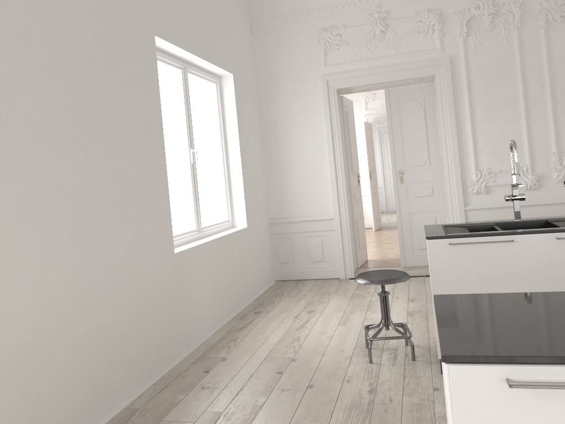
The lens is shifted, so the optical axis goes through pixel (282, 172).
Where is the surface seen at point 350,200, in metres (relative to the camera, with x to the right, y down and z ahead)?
(0.93, 0.38, 6.74)

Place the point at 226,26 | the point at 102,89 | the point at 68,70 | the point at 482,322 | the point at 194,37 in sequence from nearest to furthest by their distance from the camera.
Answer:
the point at 482,322
the point at 68,70
the point at 102,89
the point at 194,37
the point at 226,26

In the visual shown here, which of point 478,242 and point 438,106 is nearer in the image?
point 478,242

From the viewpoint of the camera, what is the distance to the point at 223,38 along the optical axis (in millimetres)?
5453

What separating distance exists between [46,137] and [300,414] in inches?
82.8

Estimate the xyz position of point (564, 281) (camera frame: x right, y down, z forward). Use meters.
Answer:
(1.69, 0.65, 2.92)

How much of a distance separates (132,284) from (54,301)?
0.74 metres

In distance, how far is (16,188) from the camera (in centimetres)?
245

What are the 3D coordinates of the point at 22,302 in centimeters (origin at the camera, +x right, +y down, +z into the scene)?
(-129, 64, 242)

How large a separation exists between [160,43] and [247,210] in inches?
88.4

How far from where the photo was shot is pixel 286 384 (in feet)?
10.5

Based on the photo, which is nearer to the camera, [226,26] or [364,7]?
[226,26]

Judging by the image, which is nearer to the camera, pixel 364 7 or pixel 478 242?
pixel 478 242

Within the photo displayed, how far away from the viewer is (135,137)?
3533 millimetres

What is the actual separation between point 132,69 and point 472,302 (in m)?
2.89

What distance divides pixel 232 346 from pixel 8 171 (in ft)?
7.77

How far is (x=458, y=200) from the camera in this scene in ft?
19.0

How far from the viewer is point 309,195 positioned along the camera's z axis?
6.33 m

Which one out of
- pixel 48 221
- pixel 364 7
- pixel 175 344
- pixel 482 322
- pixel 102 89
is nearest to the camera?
pixel 482 322

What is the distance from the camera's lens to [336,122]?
6.21 m

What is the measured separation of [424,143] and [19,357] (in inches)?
210

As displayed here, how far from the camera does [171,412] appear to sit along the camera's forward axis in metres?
2.94

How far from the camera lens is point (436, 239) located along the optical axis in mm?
3118
